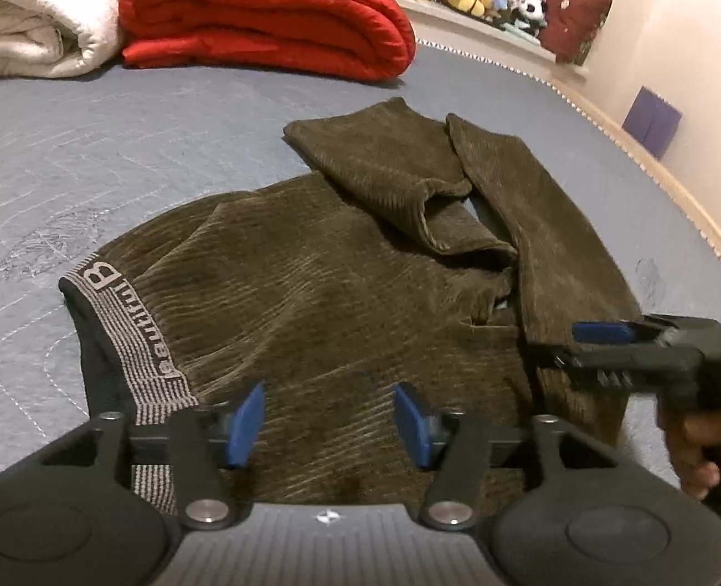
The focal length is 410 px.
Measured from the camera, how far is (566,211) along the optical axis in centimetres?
52.7

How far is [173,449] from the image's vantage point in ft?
0.26

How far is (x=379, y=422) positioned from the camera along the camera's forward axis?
0.860 ft

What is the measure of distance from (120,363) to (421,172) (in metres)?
0.42

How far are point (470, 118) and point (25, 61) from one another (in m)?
0.92

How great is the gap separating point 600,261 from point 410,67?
75.7cm

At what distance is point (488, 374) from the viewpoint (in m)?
0.33

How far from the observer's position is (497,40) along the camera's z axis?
50.05 inches

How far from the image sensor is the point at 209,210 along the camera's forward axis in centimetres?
36.4

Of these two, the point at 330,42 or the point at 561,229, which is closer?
the point at 561,229

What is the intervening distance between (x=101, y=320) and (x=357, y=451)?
0.19 metres

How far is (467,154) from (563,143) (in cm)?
48.1

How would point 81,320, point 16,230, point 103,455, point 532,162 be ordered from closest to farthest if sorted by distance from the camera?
point 103,455
point 81,320
point 16,230
point 532,162

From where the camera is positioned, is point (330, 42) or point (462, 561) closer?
point (462, 561)

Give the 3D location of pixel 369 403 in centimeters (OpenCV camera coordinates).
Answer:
(0.6, 7.3, 26.9)

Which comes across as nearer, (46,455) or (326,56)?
(46,455)

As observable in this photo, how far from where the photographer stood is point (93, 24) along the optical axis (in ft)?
1.61

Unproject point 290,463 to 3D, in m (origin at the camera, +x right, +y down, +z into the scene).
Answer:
(-0.041, 0.102, 0.231)

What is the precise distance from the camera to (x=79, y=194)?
0.36m

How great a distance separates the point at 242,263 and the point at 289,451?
6.53 inches

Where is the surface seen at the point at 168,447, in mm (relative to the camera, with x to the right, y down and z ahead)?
(-42, 34, 80)

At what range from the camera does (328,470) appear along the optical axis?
0.768ft

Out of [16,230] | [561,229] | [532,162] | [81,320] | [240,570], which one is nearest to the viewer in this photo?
[240,570]
